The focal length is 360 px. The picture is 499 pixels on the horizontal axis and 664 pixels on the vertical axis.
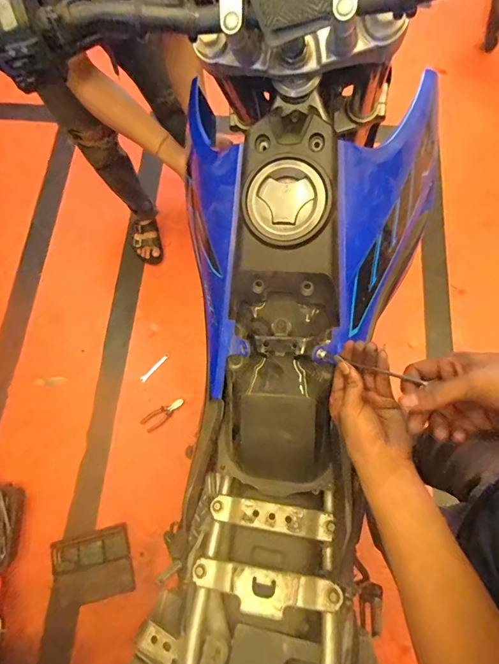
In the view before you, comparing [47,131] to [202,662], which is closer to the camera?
[202,662]

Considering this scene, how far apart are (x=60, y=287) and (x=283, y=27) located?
152.6cm

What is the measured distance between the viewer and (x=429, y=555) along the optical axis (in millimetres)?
333

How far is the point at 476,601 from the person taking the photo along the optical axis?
31.5 cm

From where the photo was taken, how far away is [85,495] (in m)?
1.281

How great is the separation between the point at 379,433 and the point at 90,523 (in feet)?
4.025

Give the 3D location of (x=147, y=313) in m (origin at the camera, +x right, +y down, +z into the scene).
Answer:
(-0.407, -0.072, 1.442)

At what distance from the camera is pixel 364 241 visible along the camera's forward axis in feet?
1.503

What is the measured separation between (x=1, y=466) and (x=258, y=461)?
45.78 inches

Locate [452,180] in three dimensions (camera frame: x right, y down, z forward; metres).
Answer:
(0.897, -0.671, 1.602)

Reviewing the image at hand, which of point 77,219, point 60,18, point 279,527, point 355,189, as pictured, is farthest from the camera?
point 77,219

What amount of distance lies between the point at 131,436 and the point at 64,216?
976 mm

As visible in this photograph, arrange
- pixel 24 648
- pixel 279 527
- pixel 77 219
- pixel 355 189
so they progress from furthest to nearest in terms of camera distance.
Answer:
pixel 77 219, pixel 24 648, pixel 279 527, pixel 355 189

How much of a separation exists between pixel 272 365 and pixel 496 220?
156.3 cm

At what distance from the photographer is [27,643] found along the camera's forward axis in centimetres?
111.3

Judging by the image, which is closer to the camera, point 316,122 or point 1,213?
point 316,122

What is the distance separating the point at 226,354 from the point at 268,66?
34.6 centimetres

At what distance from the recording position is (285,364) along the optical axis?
0.474 metres

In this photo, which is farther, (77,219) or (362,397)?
(77,219)

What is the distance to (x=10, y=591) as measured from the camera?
1.165 meters

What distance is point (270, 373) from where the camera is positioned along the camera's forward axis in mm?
476

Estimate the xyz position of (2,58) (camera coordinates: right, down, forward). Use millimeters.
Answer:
(-232, -257, 341)

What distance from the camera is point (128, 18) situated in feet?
1.138
